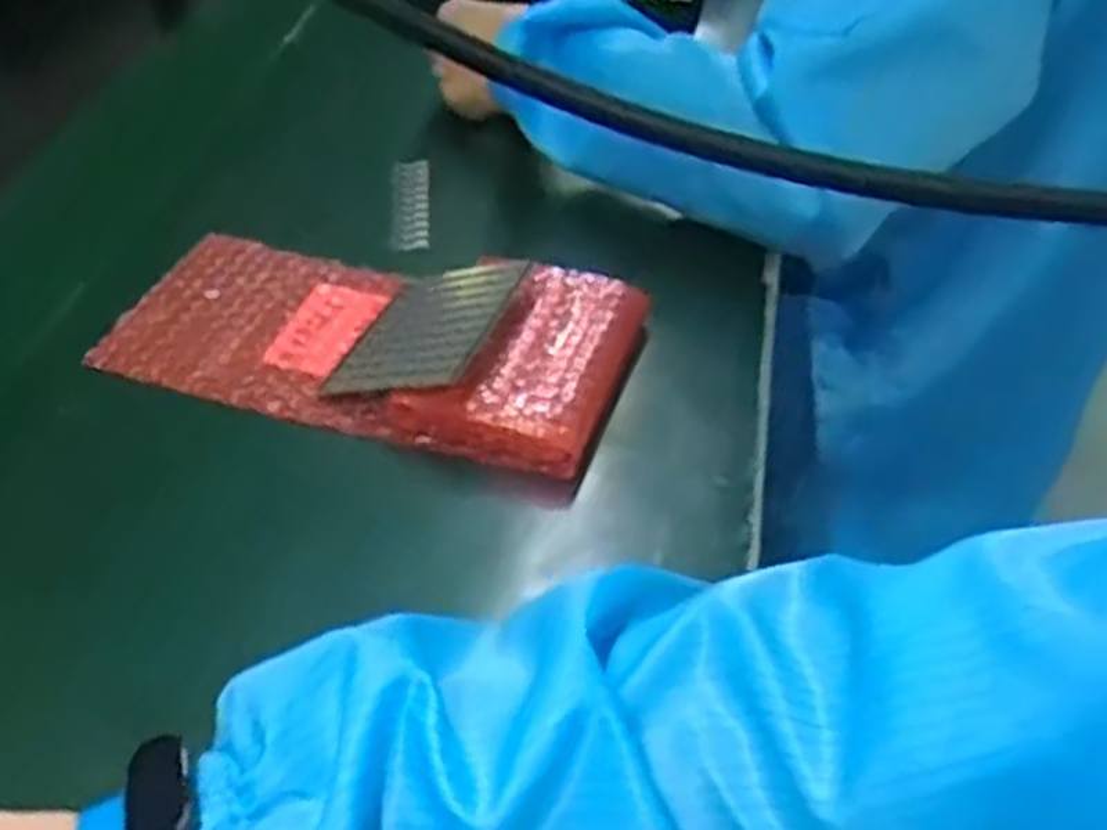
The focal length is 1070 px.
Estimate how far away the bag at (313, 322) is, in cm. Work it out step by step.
Endpoints: (168, 270), (619, 396)
Real span ≈ 24.5 cm
Apparent span = √((619 - 168)² + (396 - 270)²) = 468 px
Depth = focal length · real span / apparent span = 1070 · 24.5 / 468 = 56.0 cm
